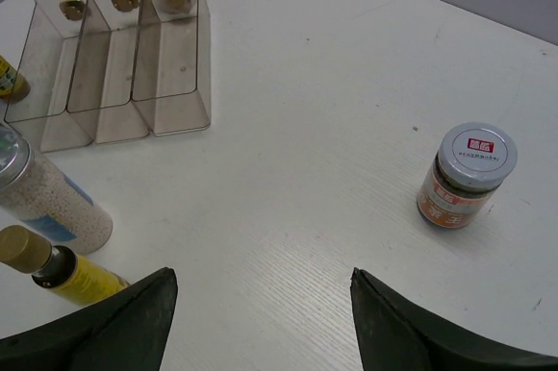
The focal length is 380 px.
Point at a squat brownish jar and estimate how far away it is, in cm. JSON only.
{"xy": [476, 158], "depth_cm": 30.9}
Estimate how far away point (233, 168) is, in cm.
44.8
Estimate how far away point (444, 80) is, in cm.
47.0
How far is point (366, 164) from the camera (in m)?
0.431
